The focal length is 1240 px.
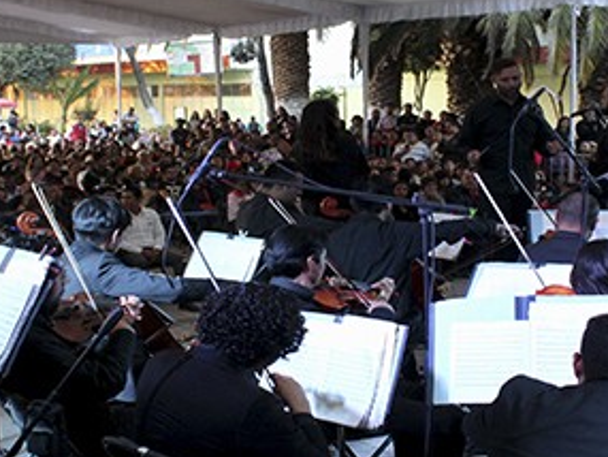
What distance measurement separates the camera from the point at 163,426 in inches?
138

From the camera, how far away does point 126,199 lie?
10922 millimetres

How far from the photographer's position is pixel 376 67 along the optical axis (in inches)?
839

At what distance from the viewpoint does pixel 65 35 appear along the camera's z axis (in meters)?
22.6

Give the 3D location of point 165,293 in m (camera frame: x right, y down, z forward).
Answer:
(-0.64, 0.30, 5.77)

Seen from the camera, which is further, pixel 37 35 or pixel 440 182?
pixel 37 35

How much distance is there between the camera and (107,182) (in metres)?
12.7

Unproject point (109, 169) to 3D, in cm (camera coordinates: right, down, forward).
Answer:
(-217, -66, 1390)

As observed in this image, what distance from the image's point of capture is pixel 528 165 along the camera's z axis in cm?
859

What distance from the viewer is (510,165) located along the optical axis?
8.24 m

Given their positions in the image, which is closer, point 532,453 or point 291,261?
point 532,453

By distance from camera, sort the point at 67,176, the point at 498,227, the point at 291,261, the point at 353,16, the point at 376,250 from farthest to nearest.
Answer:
1. the point at 353,16
2. the point at 67,176
3. the point at 498,227
4. the point at 376,250
5. the point at 291,261

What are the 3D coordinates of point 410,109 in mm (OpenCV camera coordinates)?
(1753, -1944, 20273)

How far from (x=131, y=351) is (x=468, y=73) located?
1605cm

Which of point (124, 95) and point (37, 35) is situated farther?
point (124, 95)

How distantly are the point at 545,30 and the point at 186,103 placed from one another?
30806mm

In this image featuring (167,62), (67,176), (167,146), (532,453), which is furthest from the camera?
(167,62)

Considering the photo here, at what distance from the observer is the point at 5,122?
38.0m

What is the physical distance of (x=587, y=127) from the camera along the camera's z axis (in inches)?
423

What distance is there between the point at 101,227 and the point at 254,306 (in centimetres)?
240

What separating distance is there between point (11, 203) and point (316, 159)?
14.0 feet

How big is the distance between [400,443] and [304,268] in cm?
80

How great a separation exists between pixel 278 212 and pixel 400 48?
14.1 meters
